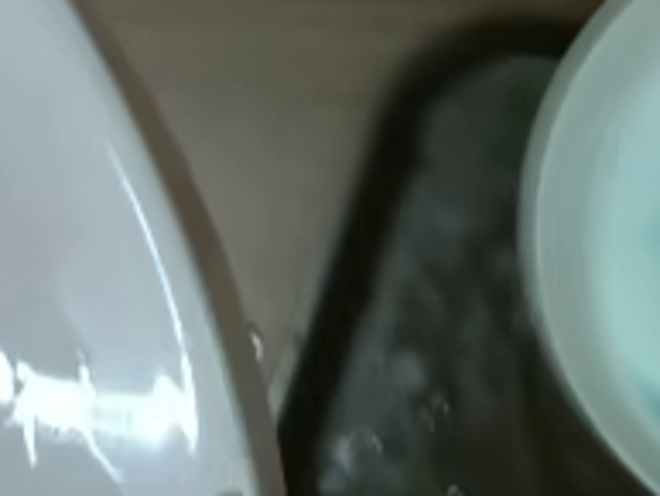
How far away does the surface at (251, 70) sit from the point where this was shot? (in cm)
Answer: 41.1
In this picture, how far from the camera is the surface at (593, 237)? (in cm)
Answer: 33.6
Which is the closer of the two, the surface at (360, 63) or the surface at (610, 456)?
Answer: surface at (610, 456)
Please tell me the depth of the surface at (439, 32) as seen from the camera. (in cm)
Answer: 38.5
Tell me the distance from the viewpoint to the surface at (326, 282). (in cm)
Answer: 37.9
